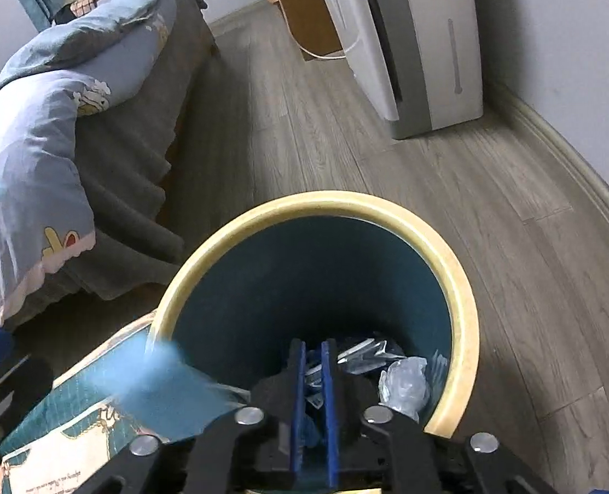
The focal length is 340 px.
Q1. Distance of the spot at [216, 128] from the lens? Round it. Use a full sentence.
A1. The spot at [216, 128] appears at a camera distance of 102 centimeters.

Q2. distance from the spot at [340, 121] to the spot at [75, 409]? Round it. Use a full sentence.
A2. The estimated distance from the spot at [75, 409] to the spot at [340, 121] is 80 centimeters.

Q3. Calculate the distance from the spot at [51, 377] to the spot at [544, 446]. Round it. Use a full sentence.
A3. The direct distance between the spot at [51, 377] and the spot at [544, 446] works out to 49 centimeters.

